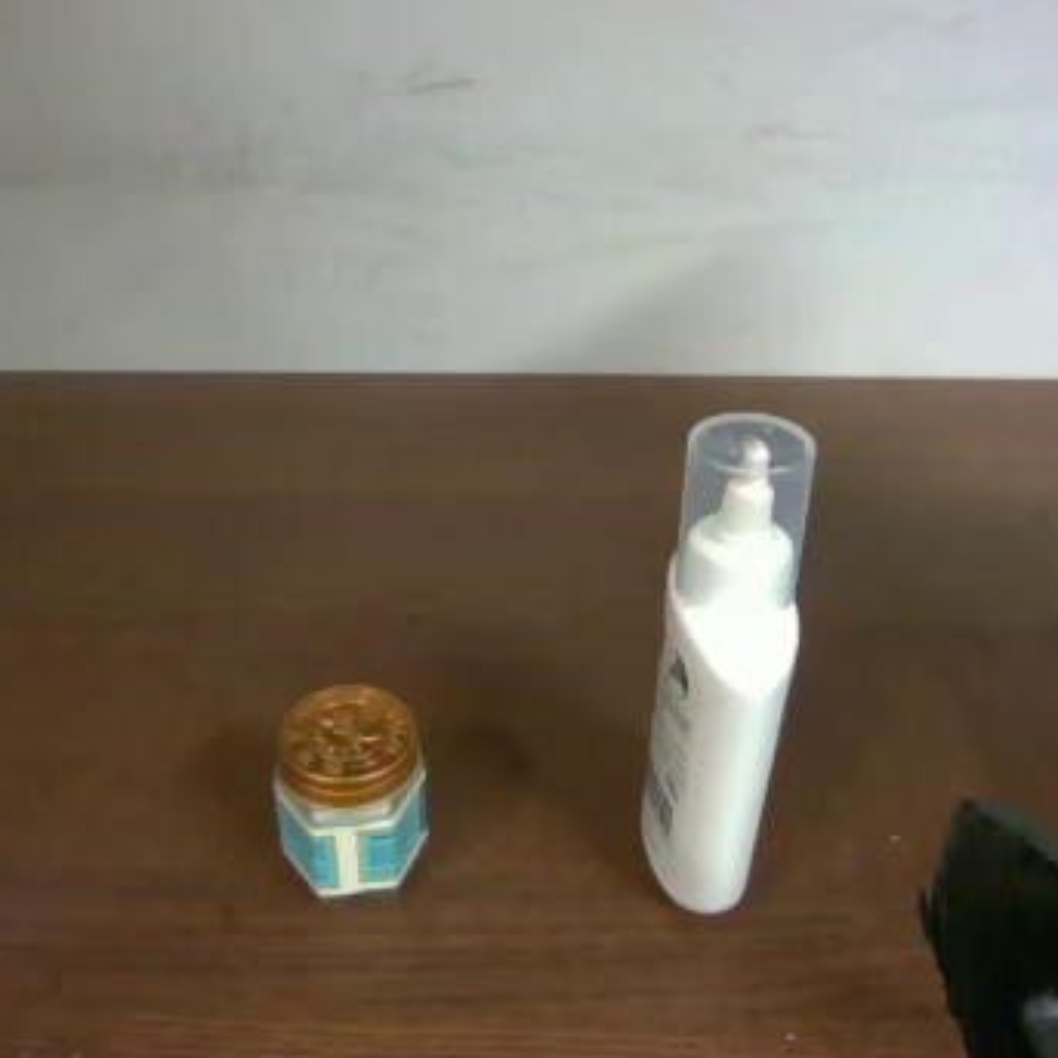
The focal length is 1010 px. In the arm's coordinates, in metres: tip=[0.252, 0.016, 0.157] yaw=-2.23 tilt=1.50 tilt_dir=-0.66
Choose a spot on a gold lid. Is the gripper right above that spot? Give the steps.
Gold lid: pixel (350, 751)
Where the gripper would land: below the picture
Gap right in the picture ~ -0.029 m
Gap up in the picture ~ 0.139 m
Picture right, in the arm's axes = (cos(yaw), sin(yaw)) = (cos(-2.23), sin(-2.23)) = (-0.612, -0.790)
Picture up, in the arm's axes = (-sin(yaw), cos(yaw)) = (0.790, -0.612)
Move = gap right * picture right + gap up * picture up = -0.029 * (-0.612, -0.790) + 0.139 * (0.790, -0.612) = (0.128, -0.062) m
Goal = tip + move = (0.252, 0.016) + (0.128, -0.062) = (0.380, -0.046) m
Distance to move = sqrt(0.128**2 + (-0.062)**2) = 0.142 m
Lined up (within 0.02 m)? 0.142 >= 0.02, so no
